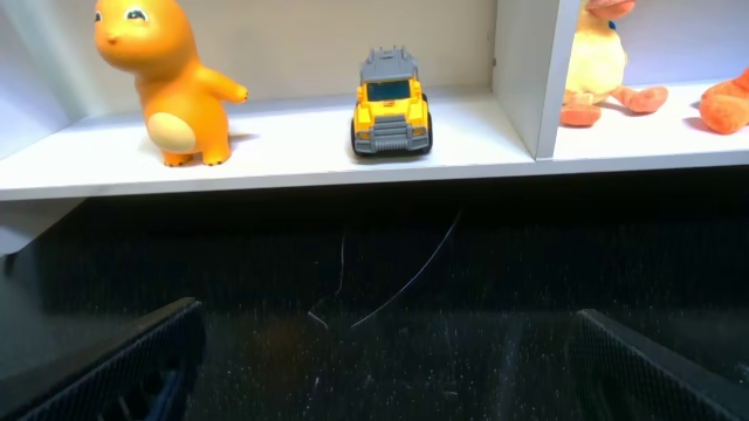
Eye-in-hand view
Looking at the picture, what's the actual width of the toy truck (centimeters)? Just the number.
5.4
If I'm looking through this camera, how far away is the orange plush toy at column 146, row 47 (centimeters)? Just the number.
26.5
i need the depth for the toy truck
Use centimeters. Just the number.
27.9
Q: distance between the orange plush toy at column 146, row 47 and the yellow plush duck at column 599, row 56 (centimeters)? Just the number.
35.5
